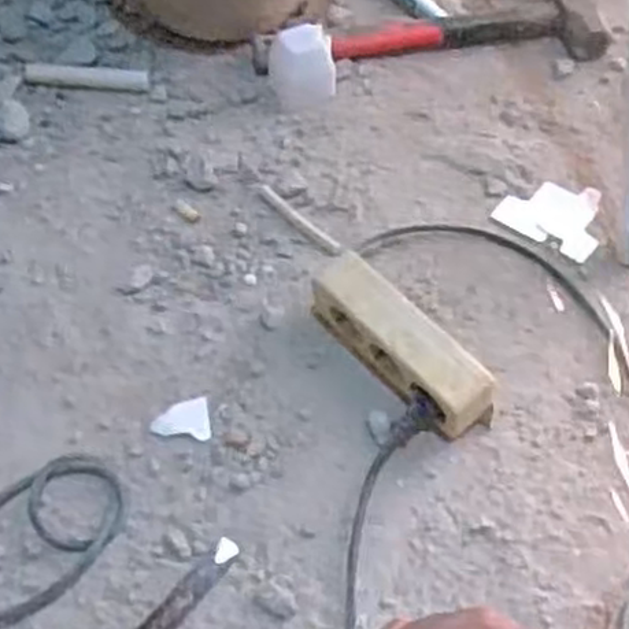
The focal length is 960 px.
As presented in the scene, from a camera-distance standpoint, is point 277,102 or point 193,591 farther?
point 277,102

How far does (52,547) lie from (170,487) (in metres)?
0.089

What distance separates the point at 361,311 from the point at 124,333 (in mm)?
195

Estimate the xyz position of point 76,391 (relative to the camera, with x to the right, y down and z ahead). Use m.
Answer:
(-0.185, 0.059, 0.746)

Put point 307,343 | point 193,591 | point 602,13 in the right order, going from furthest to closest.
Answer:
point 602,13 → point 307,343 → point 193,591

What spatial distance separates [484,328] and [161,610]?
13.32 inches

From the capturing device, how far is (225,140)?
35.76 inches

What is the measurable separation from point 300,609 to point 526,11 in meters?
0.672

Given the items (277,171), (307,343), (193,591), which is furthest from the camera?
(277,171)

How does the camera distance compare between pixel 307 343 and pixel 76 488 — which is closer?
pixel 76 488

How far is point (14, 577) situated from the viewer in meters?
0.655

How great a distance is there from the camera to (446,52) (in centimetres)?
101.9

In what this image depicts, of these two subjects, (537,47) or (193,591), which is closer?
(193,591)

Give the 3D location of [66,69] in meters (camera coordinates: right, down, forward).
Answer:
(-0.256, -0.253, 0.971)

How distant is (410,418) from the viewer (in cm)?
71.6

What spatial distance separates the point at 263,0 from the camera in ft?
3.223

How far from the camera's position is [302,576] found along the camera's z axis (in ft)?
2.172

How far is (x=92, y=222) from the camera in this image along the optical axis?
85.3 cm

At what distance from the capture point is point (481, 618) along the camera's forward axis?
0.455 metres

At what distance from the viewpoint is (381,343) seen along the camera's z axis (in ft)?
2.378

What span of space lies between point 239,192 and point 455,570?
38.3 centimetres

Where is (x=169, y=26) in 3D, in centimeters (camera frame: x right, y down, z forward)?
(-15.1, -30.0, 97.9)

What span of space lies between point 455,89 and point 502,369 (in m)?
0.342
